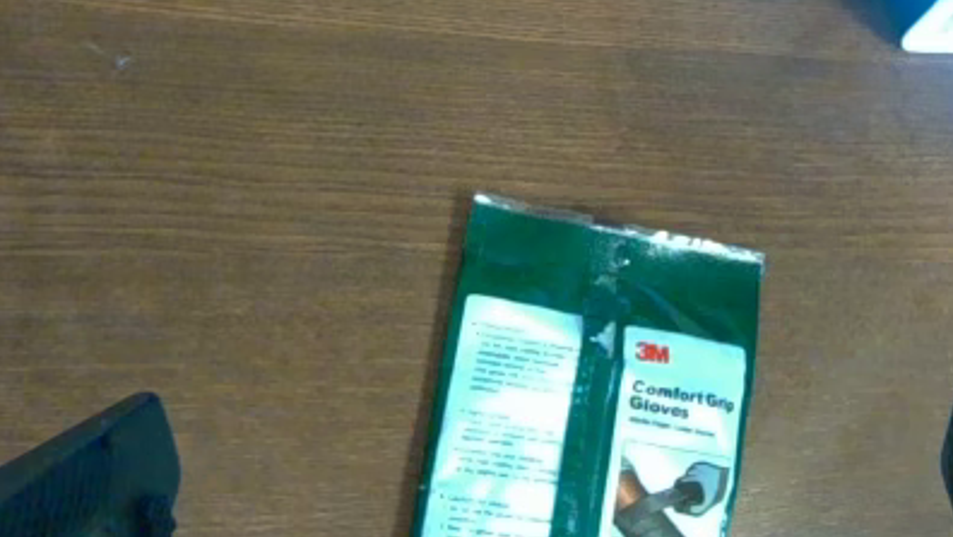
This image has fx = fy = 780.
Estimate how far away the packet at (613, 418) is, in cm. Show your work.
Actual size ≈ 13.4 cm
Endpoints: (438, 389), (739, 439)
Size in pixels = √((739 − 438)² + (439 − 389)²) = 305 px
Distance from the camera = focal length × actual size / size in pixels = 780 × 13.4 / 305 = 34.3 cm
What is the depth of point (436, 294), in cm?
34.0
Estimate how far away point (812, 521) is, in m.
0.347
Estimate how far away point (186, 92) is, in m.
0.340
